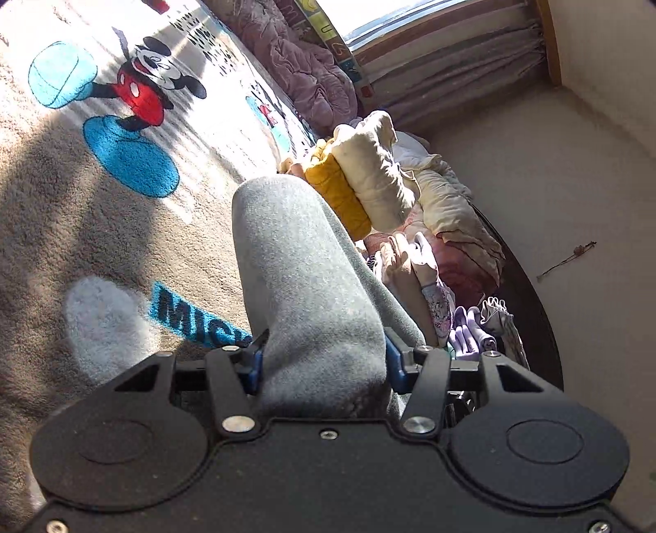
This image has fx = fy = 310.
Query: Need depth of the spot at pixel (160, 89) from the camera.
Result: About 12.0 in
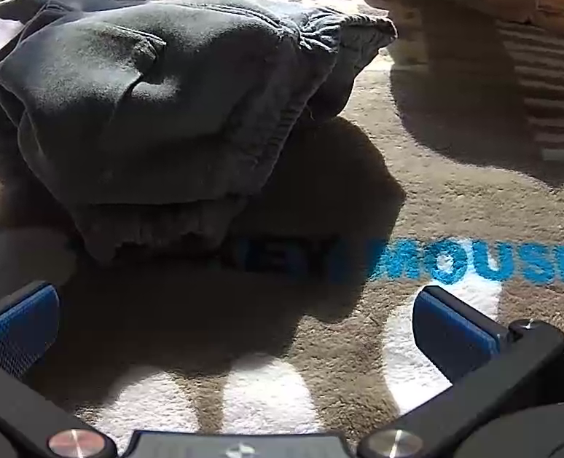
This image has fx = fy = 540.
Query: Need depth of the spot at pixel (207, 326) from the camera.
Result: About 11.8 in
